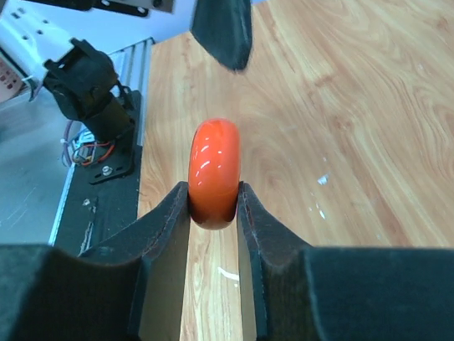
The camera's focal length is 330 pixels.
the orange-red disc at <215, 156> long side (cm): 4.6
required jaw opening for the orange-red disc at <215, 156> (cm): 2.0
